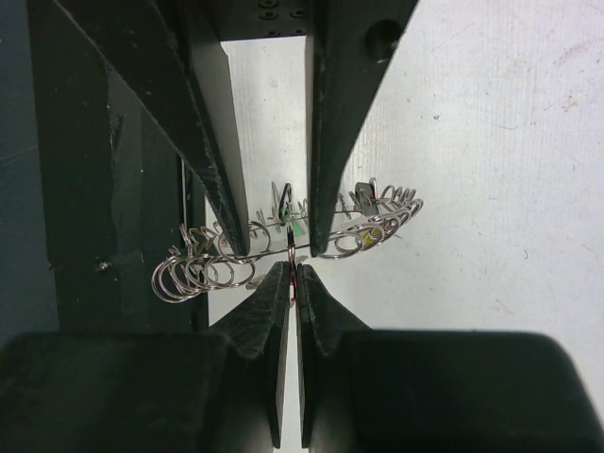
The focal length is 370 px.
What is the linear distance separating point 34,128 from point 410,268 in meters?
0.39

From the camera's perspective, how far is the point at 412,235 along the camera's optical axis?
36.3 centimetres

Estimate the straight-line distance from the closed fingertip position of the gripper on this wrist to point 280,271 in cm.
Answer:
1.5

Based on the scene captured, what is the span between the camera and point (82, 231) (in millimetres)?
363

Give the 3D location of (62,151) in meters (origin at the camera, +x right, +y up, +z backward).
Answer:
(-0.229, 0.071, -0.354)

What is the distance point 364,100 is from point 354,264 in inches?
11.31

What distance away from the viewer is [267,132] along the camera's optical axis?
1.160 ft

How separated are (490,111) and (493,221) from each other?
10.5cm

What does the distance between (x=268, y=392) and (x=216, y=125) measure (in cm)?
6.7

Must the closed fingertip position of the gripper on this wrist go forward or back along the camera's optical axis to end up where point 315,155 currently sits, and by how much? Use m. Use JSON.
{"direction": "back", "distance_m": 0.047}

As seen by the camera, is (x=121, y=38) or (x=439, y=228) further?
(x=439, y=228)

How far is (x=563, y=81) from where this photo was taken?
347 mm

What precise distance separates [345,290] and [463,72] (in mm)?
236

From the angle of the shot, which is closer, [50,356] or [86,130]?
[50,356]

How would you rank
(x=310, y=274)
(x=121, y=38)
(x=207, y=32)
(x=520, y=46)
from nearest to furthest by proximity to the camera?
(x=121, y=38)
(x=207, y=32)
(x=310, y=274)
(x=520, y=46)

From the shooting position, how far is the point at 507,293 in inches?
14.53

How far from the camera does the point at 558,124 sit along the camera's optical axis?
35.1 centimetres

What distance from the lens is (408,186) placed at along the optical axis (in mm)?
358

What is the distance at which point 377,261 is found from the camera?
36.5 centimetres

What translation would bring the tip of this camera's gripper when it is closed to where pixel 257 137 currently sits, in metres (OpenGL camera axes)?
(-0.038, 0.102, -0.205)

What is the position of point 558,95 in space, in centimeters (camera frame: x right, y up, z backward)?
(24.5, 12.3, -34.9)

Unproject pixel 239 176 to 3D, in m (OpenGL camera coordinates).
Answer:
(-0.021, 0.017, -0.128)

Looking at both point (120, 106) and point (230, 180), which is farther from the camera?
point (120, 106)

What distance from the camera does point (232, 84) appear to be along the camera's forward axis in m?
0.35

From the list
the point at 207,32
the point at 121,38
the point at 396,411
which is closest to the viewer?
the point at 396,411

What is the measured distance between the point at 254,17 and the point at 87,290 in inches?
13.59

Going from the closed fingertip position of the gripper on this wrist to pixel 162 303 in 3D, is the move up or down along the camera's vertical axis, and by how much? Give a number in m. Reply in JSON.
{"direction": "down", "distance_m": 0.059}
